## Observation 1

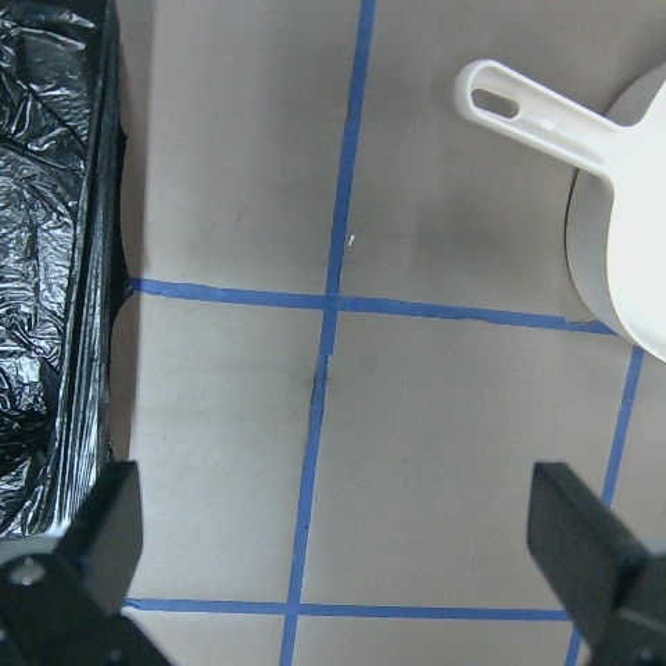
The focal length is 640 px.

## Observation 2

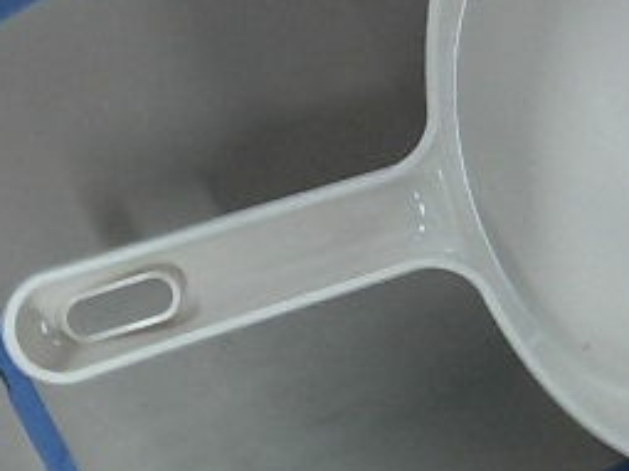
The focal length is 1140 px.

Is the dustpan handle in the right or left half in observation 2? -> left
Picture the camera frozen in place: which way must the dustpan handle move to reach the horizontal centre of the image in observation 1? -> left
